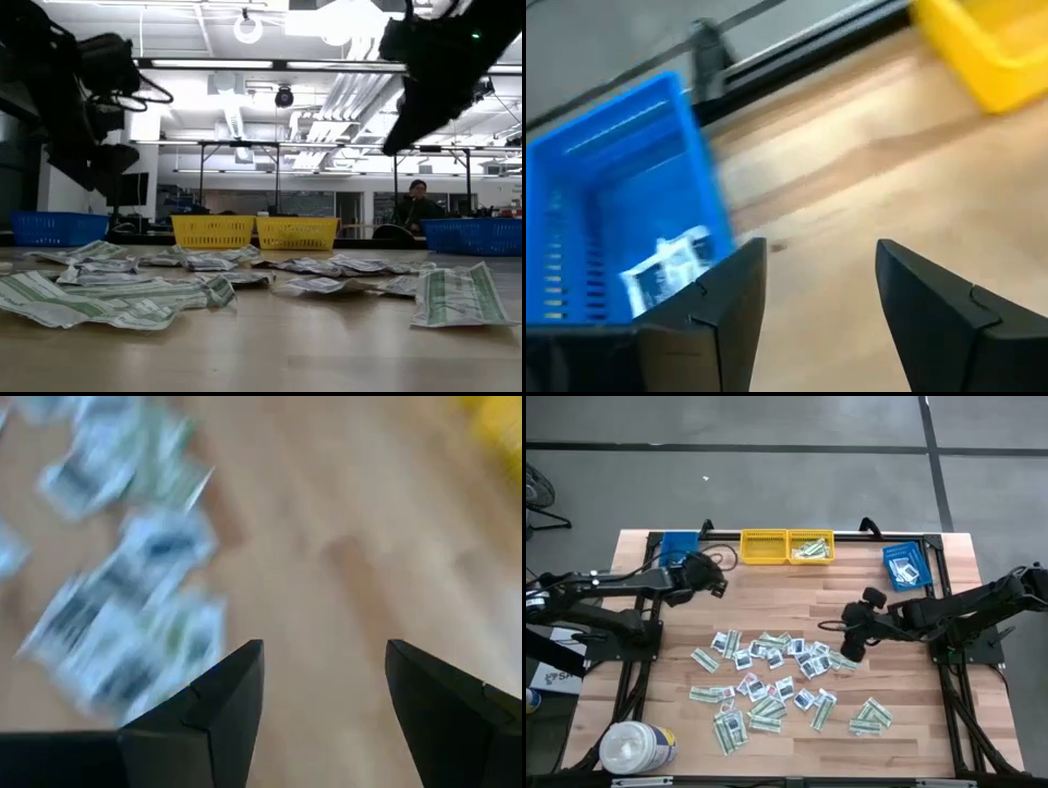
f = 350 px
- How far past the fingertips, in the pointing direction, is the packets near x=106, y=603, in m?
- Close to 0.106 m.
- Side of the packets near x=106, y=603 with respect to the end effector: left or right?
- Left for the packets near x=106, y=603.
